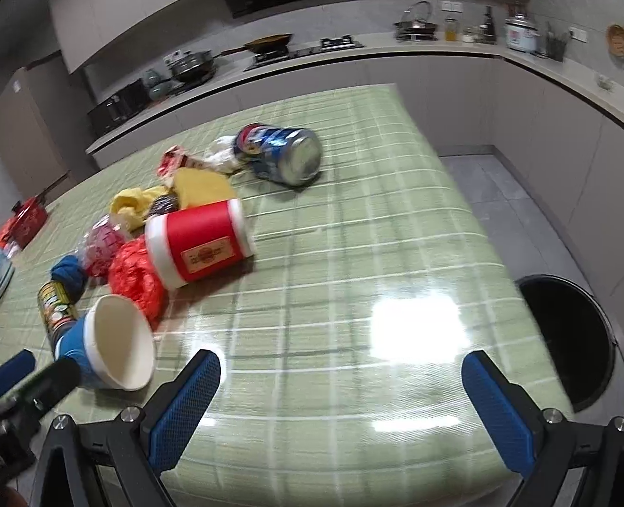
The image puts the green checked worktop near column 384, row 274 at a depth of 21cm.
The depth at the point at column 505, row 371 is 14cm.
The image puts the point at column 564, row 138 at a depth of 92cm.
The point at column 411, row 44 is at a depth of 136cm.
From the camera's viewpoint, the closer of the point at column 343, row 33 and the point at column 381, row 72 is the point at column 381, row 72.
